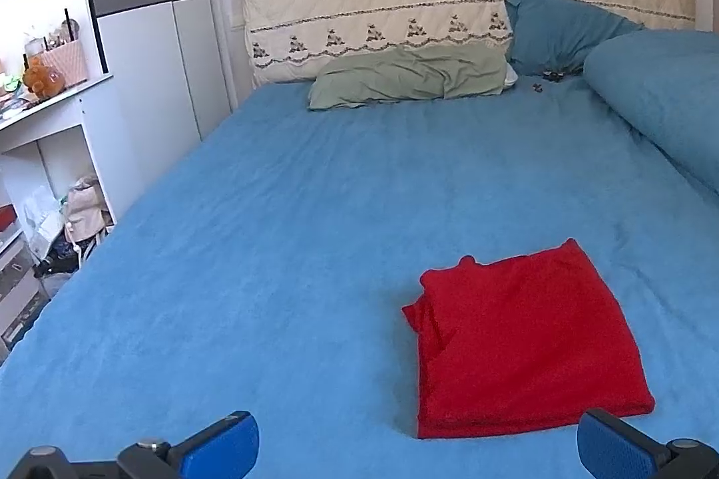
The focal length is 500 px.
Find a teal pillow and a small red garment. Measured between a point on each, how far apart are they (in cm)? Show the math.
Teal pillow: pixel (558, 30), depth ~ 149.7 cm
Small red garment: pixel (524, 343), depth ~ 49.9 cm
Offset in the image plane ~ 106.2 cm
Depth offset = 149.7 - 49.9 = 99.8 cm
Distance = sqrt(offset in the image plane**2 + depth offset**2) = sqrt(106.2**2 + 99.8**2) = 145.7 cm
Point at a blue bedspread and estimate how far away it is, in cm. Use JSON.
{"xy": [258, 280], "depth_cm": 66.2}
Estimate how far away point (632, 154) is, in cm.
92.4
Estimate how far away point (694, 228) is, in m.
0.680
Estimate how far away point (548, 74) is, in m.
1.504
